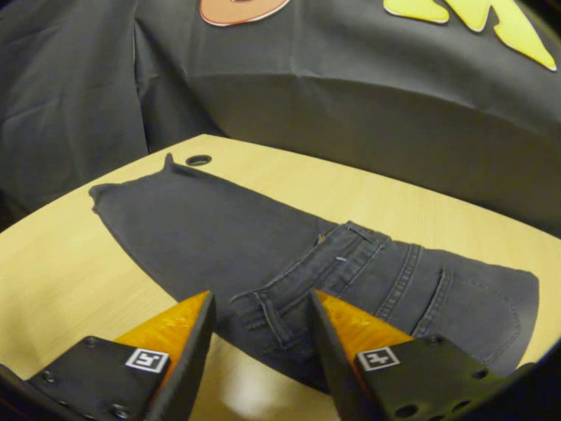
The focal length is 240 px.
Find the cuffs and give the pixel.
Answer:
(119,197)

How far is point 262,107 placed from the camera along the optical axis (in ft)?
1.63

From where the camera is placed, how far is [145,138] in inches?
29.95

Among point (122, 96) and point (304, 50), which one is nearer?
point (304, 50)

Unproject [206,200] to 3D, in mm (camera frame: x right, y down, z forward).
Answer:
(-103, -15, 317)

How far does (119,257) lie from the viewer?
22.6cm

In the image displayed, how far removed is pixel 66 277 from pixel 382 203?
45.8 centimetres

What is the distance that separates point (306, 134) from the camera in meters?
0.49

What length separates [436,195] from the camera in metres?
0.39

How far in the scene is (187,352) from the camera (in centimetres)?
7.7

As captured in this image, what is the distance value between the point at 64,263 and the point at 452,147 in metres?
0.65

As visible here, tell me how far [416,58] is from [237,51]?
39.3cm

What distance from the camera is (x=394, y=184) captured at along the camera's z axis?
0.42 meters

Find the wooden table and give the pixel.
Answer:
[68, 275]

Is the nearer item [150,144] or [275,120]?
[275,120]

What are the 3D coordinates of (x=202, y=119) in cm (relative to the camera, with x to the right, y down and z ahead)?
(-23.3, -31.3, 64.0)

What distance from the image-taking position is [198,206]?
1.006 feet

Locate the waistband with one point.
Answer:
(267,315)

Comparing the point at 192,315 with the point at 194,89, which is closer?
the point at 192,315

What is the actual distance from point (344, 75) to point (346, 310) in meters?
0.44
